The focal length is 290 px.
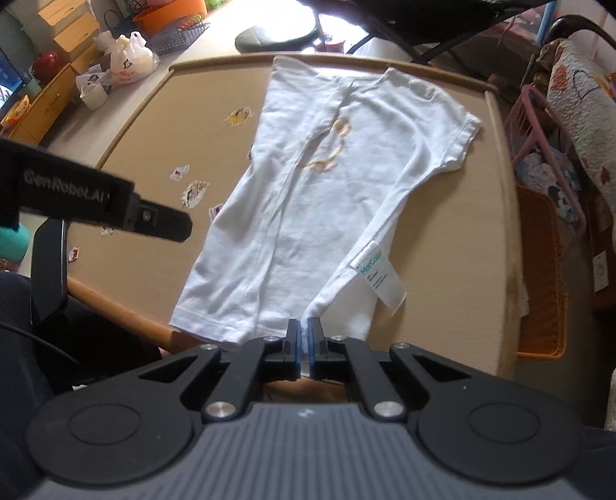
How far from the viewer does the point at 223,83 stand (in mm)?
320

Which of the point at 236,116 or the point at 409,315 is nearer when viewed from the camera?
the point at 409,315

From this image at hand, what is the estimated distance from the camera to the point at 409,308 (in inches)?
7.53

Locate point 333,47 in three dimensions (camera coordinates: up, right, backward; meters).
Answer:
(0.874, 0.116, -0.951)

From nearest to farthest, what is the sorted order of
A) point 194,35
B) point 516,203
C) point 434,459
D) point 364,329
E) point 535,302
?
point 434,459 < point 364,329 < point 516,203 < point 535,302 < point 194,35

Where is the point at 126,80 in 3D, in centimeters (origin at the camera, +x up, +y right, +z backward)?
(106.6, -107.3, -121.6)

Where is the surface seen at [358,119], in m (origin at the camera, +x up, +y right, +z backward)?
(0.139, 0.053, -0.260)

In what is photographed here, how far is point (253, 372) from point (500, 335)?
191 mm

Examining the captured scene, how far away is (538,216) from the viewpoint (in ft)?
1.717

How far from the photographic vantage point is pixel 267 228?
22.0cm

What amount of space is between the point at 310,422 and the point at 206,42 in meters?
1.942

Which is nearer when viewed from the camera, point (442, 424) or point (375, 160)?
point (442, 424)

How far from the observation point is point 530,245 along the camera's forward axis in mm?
548

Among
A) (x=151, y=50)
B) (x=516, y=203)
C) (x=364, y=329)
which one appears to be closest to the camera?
(x=364, y=329)

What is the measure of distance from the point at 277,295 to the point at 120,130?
0.341 m

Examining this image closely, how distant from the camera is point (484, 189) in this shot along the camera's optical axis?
21.8 centimetres

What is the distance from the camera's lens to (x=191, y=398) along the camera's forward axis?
0.208 ft

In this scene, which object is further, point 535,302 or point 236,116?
point 535,302

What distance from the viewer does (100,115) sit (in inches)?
46.38

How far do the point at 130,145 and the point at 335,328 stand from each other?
33.5 cm

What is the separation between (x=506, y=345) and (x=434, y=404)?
169 millimetres

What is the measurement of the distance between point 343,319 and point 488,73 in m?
1.370

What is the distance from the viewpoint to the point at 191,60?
355 mm
